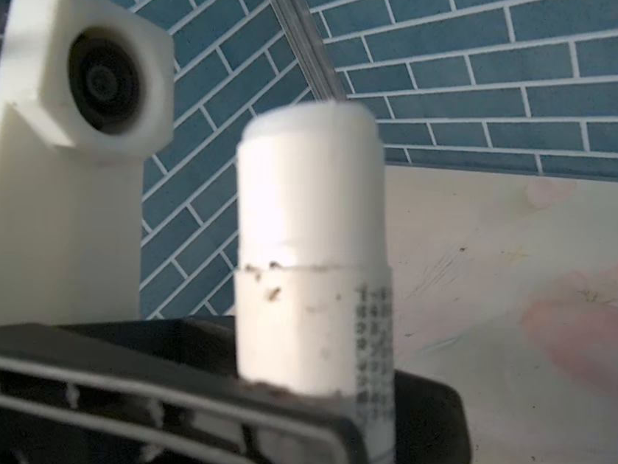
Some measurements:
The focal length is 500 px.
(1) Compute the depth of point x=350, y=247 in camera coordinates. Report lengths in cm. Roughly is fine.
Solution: Close to 7 cm.
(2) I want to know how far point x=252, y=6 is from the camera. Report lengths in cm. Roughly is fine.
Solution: Roughly 74 cm.
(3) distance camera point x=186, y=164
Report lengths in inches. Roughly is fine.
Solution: The camera is 28 in from point x=186, y=164.
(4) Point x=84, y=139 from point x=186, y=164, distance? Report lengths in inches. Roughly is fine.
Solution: They're about 23 in apart.
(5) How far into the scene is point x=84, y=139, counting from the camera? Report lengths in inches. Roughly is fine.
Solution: 5 in or so.
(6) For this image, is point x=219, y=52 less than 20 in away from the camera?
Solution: no
